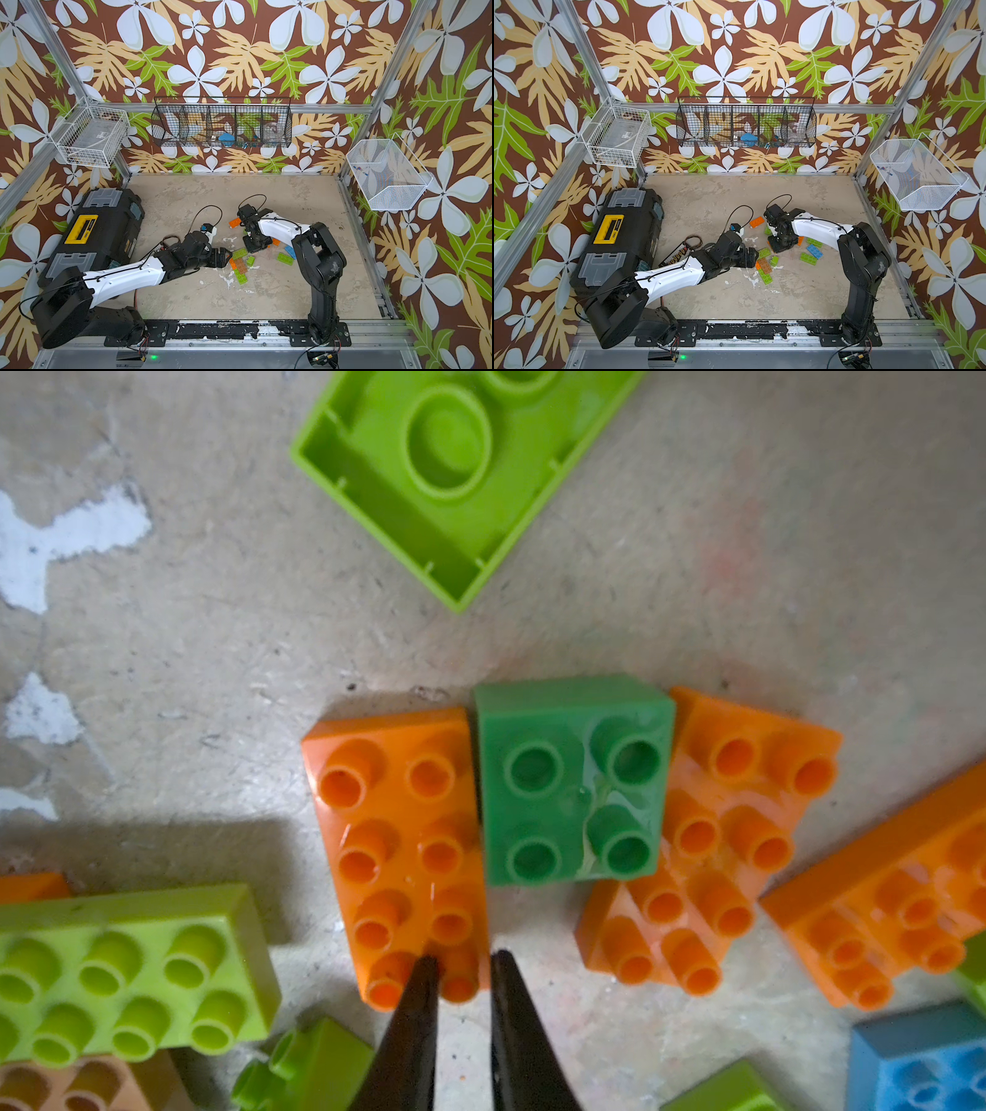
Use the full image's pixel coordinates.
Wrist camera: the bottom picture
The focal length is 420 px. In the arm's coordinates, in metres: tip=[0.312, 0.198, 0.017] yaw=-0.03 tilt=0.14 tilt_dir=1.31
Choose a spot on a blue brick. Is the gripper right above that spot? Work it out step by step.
Blue brick: pixel (929, 1062)
Going straight down, the gripper lands at: (464, 976)
Error right in the picture ≈ 0.126 m
Error up in the picture ≈ -0.034 m
Picture right, in the arm's axes = (cos(yaw), sin(yaw)) = (cos(-0.03), sin(-0.03)) = (1.000, -0.030)
Picture up, in the arm's axes = (-sin(yaw), cos(yaw)) = (0.030, 1.000)
Move = error right × picture right + error up × picture up = 0.126 × (1.000, -0.030) + (-0.034) × (0.030, 1.000) = (0.125, -0.038) m
Target = tip + move = (0.312, 0.198) + (0.125, -0.038) = (0.437, 0.160) m
Distance to move = √(0.125² + (-0.038)²) = 0.131 m
Lined up (within 0.02 m)? 0.131 ≥ 0.02, so no
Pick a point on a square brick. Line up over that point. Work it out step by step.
Square brick: pixel (572, 781)
Going straight down, the gripper lands at: (464, 976)
Error right in the picture ≈ 0.017 m
Error up in the picture ≈ 0.050 m
Picture right, in the arm's axes = (cos(yaw), sin(yaw)) = (cos(-0.03), sin(-0.03)) = (1.000, -0.030)
Picture up, in the arm's axes = (-sin(yaw), cos(yaw)) = (0.030, 1.000)
Move = error right × picture right + error up × picture up = 0.017 × (1.000, -0.030) + 0.050 × (0.030, 1.000) = (0.019, 0.049) m
Target = tip + move = (0.312, 0.198) + (0.019, 0.049) = (0.331, 0.247) m
Distance to move = √(0.019² + 0.049²) = 0.053 m
Lined up already (within 0.02 m)? 0.053 ≥ 0.02, so no
